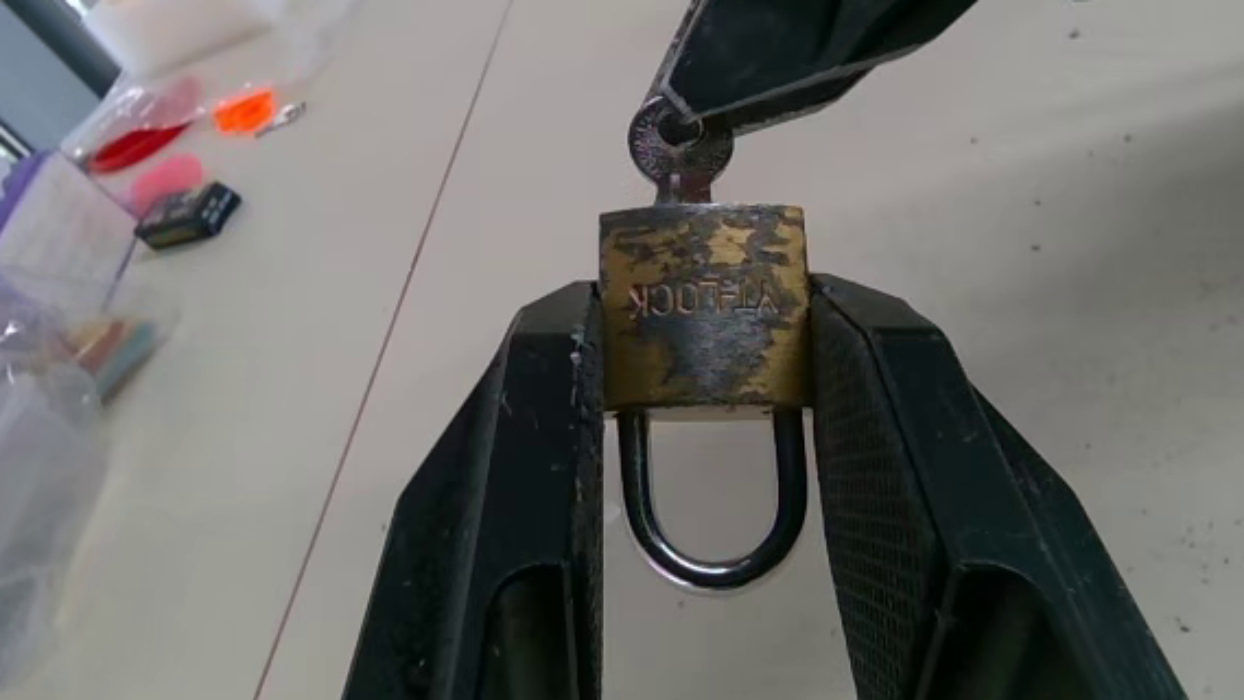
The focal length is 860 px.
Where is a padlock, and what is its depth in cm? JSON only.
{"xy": [705, 285], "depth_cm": 9.3}
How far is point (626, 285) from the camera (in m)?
0.095
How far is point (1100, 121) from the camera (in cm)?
22.9
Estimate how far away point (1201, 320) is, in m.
0.181
